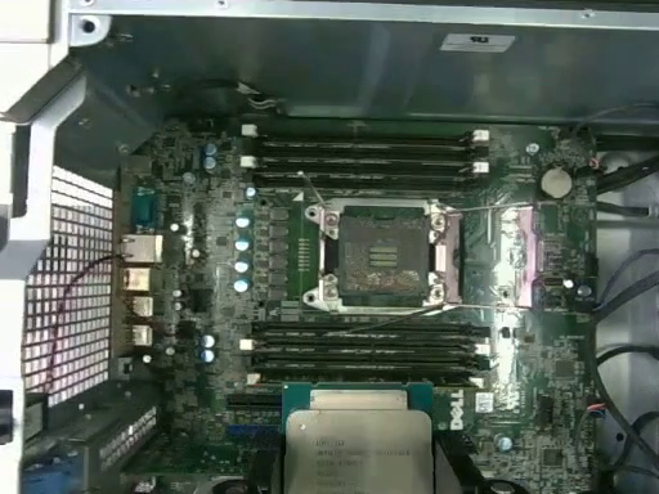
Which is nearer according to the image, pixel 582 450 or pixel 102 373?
pixel 102 373

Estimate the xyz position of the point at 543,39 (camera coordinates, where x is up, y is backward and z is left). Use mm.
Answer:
(92, -224, -95)

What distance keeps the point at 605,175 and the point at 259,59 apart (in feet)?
0.826

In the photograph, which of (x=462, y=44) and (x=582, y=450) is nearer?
(x=462, y=44)

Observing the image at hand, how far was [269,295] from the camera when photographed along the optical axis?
0.333m

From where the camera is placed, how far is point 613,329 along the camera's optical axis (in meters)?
0.351

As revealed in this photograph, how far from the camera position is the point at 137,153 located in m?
0.332

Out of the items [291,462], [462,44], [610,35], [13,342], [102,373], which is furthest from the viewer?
[102,373]

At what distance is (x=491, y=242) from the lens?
1.116 feet

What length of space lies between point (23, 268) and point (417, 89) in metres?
0.218

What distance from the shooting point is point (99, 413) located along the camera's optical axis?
0.263 m

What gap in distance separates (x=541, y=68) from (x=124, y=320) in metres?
0.277

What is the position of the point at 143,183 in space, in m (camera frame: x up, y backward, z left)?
(0.042, -0.334, 0.122)

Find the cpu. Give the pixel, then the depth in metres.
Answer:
(358, 474), 0.142 metres

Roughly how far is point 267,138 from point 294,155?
21mm

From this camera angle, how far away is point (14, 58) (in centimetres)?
19.1

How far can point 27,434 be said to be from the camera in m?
0.189

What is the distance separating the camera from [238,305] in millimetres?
336
